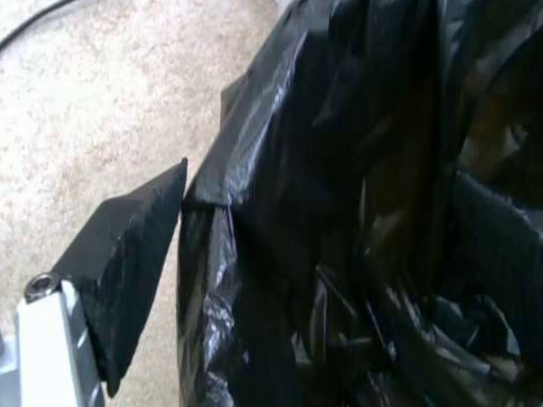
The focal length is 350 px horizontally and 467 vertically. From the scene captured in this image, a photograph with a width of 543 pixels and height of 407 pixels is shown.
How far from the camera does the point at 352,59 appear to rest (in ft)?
0.495

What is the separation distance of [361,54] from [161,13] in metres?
0.440

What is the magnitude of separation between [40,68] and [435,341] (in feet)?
1.742

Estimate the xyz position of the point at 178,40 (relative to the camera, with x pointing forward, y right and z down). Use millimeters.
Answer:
(493, -129, -172)

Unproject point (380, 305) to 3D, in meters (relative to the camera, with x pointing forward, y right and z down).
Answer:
(0.261, 0.082, 0.057)

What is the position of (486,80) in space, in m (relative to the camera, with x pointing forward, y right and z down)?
(0.164, 0.106, -0.045)

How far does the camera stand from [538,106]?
17.2 centimetres

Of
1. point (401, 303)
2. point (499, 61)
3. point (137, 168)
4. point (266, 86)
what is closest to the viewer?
point (266, 86)

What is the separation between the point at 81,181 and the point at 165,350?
0.186 meters

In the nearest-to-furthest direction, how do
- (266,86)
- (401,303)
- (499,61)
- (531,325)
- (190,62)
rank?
(531,325), (266,86), (499,61), (401,303), (190,62)

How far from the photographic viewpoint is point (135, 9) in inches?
20.22

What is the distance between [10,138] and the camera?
1.464 ft

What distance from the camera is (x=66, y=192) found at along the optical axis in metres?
0.420

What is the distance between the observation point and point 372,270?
25.5 cm

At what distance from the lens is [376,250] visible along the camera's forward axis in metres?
0.249

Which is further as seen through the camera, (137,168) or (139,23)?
(139,23)

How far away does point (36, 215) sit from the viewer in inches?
16.17

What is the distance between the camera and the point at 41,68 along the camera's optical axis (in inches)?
18.96

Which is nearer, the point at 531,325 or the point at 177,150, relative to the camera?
the point at 531,325

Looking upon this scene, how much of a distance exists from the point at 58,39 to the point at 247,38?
264 mm

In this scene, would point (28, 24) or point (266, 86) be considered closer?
point (266, 86)

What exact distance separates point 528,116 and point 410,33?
0.256 feet

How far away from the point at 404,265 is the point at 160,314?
0.810ft
